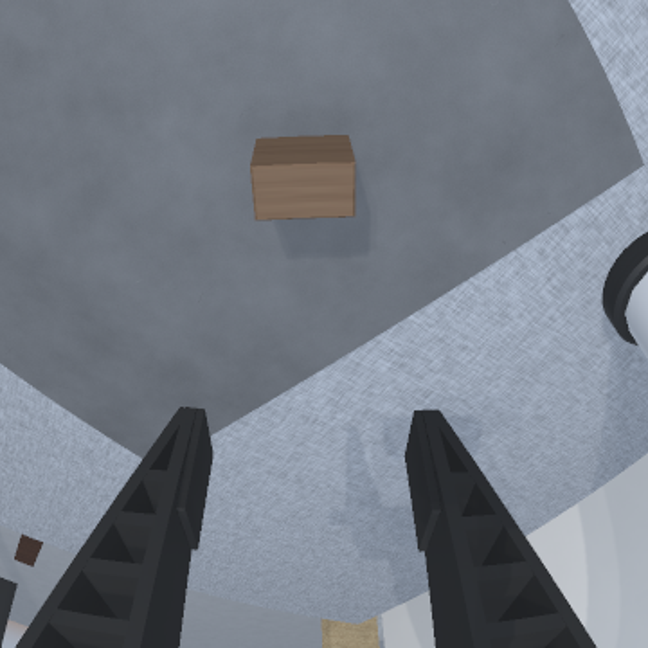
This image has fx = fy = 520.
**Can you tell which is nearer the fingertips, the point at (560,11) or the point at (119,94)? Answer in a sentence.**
Measured against the point at (560,11) and the point at (119,94), the gripper tips sit closer to the point at (119,94).

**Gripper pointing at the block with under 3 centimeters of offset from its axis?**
yes

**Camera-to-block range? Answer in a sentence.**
From the lens, the block is about 22.2 centimeters away.

